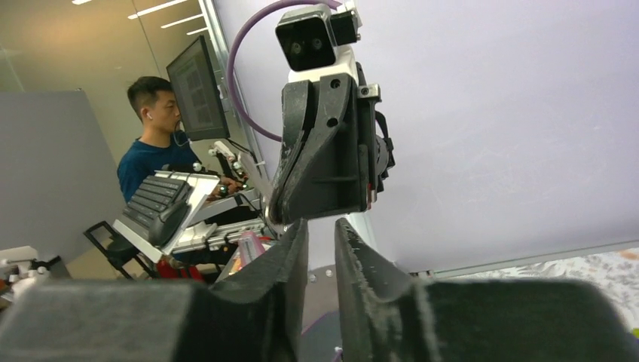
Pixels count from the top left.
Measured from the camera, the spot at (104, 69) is 231.9cm away.
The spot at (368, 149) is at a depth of 25.2cm.
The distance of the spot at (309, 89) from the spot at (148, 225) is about 60.9cm.
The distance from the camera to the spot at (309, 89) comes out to 24.2cm.
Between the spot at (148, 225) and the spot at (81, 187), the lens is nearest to the spot at (148, 225).
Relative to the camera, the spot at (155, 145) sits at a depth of 145.4cm.
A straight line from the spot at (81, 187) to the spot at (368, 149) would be 251.3cm long.
